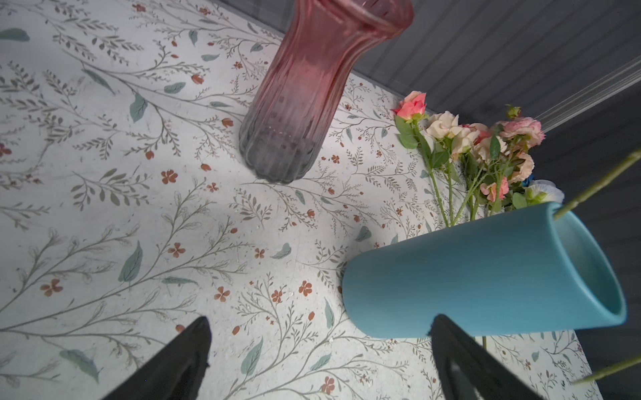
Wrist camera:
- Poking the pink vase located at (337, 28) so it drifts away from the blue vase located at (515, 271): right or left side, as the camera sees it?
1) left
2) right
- 2) right
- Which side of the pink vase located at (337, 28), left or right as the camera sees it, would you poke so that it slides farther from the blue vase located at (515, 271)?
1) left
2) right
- 2) right
